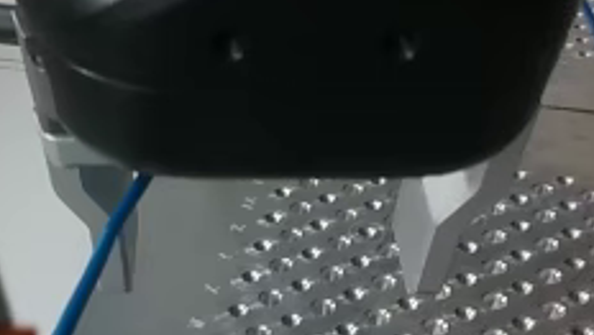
Determine whether the spot at pixel column 24, row 159 or the spot at pixel column 165, row 254 is closer to the camera.
Going with the spot at pixel column 165, row 254.
Work out whether the spot at pixel column 14, row 210 or the spot at pixel column 574, row 205 is the more distant one.
That would be the spot at pixel column 14, row 210.
Compute the depth of the spot at pixel column 8, row 223 in camera coordinates. Round it.
Around 145 centimeters.
How far off is the spot at pixel column 574, row 205 from the spot at pixel column 24, row 159? Round it.
I get 146 centimeters.
Work out how far the spot at pixel column 244, row 195 is from the camera's viewpoint. Round it.
Somewhere near 35 centimeters.
Find the depth of the spot at pixel column 490, row 295. Round it.
Looks like 30 centimeters.
